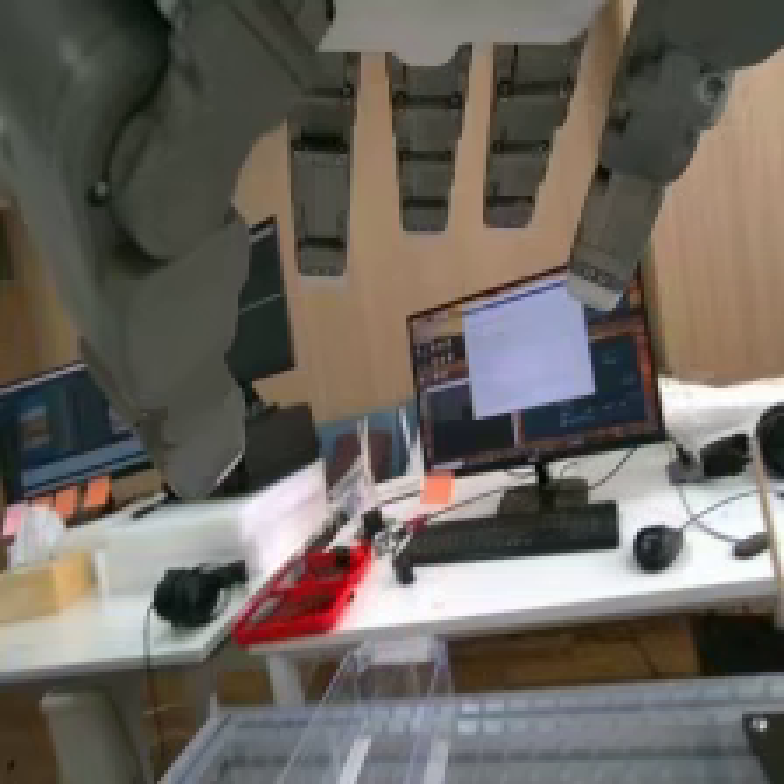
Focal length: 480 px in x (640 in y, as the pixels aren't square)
[request] What's the real length of the monitor at (x=516, y=372), longest dimension?
A: 148.9cm
B: 88.3cm
C: 52.3cm
[reply] C
